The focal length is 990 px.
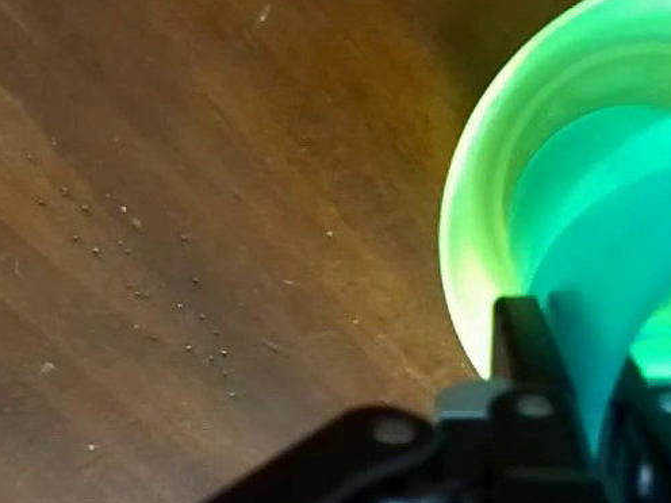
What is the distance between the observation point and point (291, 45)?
25.9cm

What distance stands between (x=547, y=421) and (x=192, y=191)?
0.164 meters

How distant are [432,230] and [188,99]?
0.074m

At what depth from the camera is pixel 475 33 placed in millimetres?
258

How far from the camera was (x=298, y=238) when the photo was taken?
0.892ft

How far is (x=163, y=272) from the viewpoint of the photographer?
275mm

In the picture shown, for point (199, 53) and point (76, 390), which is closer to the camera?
point (199, 53)

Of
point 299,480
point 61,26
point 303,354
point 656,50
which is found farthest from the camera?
point 303,354

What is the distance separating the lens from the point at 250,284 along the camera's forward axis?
10.84 inches

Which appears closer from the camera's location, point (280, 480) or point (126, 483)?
point (280, 480)

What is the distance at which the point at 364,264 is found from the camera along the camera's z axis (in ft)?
0.898

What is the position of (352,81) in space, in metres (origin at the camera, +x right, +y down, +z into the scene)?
(0.005, -0.045, 0.261)

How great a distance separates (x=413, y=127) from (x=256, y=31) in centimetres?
4.8

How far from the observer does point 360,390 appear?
283 millimetres

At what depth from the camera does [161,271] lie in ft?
0.901

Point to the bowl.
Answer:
(521, 79)

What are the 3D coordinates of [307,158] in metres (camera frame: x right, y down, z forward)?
(-0.007, -0.025, 0.266)

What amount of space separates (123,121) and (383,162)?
0.228 ft
